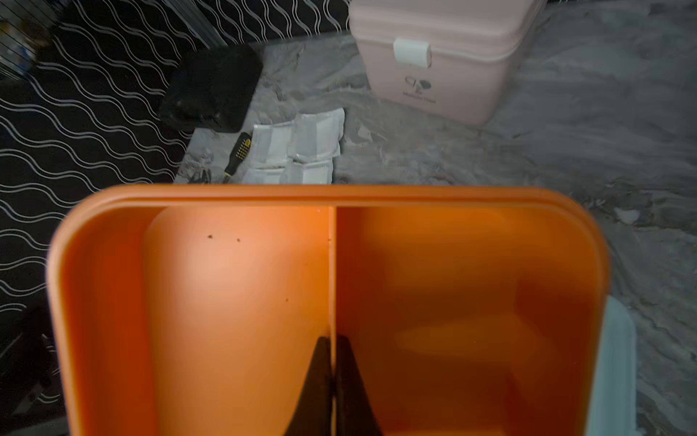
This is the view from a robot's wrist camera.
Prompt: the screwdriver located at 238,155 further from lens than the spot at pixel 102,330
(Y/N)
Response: Y.

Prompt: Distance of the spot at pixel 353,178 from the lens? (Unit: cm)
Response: 42.9 cm.

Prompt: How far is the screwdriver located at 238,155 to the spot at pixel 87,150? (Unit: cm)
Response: 30.9 cm.

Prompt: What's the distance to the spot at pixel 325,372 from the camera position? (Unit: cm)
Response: 7.4 cm.

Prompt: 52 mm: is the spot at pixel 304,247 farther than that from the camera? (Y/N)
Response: Y.

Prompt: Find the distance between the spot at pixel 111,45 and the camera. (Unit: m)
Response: 0.518 m.

